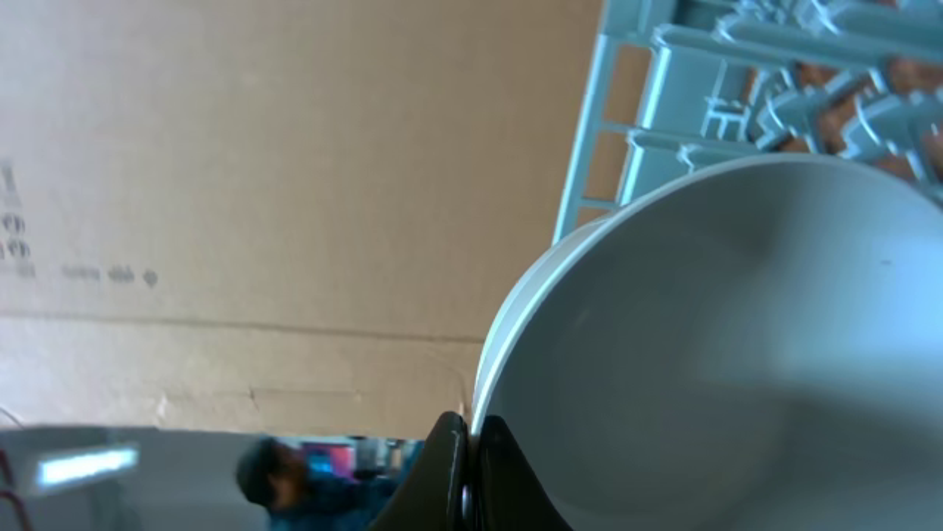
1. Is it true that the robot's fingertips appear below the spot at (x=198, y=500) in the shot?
no
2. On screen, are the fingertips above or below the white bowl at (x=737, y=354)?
below
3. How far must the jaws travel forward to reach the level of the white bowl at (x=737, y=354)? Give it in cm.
4.3 cm
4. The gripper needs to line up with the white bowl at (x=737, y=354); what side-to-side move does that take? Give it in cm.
7.8 cm to the right
